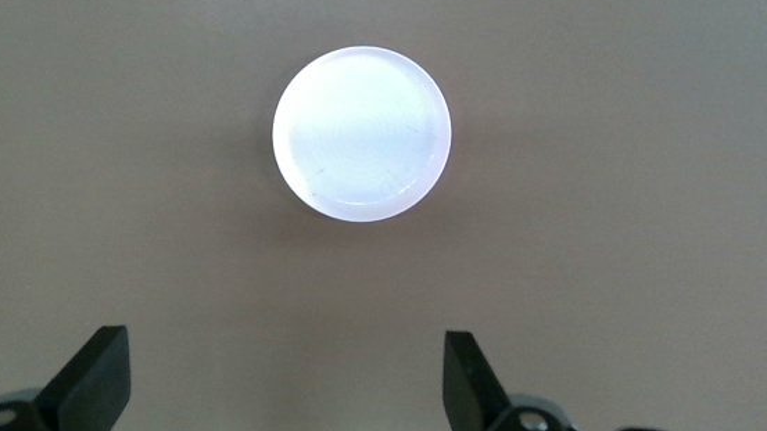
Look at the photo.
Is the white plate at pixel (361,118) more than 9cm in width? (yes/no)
Yes.

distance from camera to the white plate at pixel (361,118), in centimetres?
56.5

